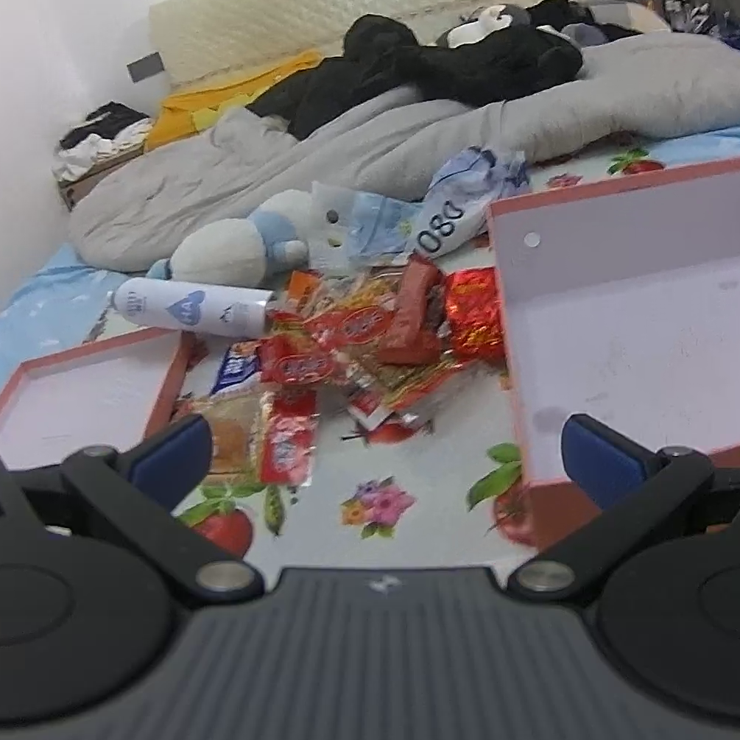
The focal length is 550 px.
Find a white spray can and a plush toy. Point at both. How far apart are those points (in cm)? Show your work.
White spray can: at (213, 309), depth ≈ 60.9 cm
Plush toy: at (237, 253), depth ≈ 66.7 cm
Offset across the image ≈ 6.9 cm
Depth offset = 66.7 - 60.9 = 5.8 cm
Distance = sqrt(offset across the image^2 + depth offset^2) = sqrt(6.9^2 + 5.8^2) = 9.0 cm
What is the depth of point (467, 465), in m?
0.412
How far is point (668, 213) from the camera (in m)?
0.503
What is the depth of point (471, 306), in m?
0.527
